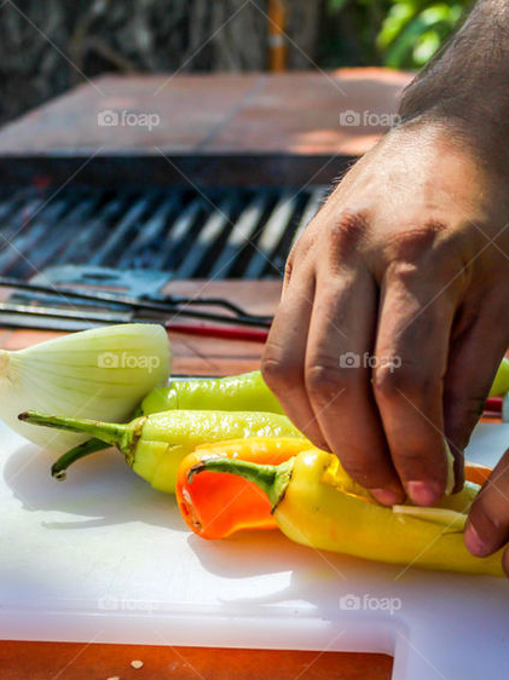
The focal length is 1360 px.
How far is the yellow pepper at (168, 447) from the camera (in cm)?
55.2
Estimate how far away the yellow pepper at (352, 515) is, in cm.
50.8
